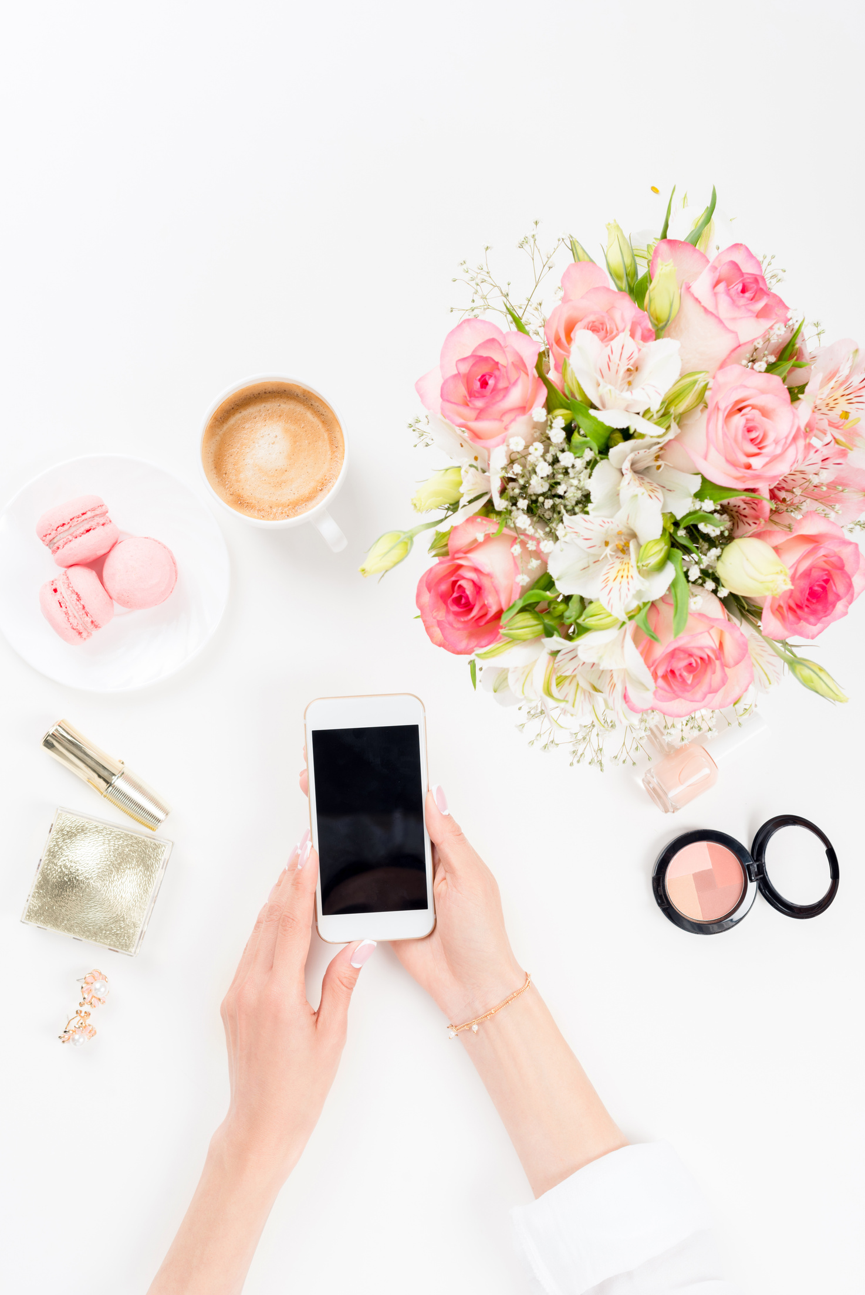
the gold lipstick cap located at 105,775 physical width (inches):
0.8
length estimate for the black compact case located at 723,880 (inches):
4.3
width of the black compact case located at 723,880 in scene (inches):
2.2
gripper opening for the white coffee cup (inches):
3.1
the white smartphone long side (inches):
5.4
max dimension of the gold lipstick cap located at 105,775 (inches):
3.3
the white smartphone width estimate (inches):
2.5
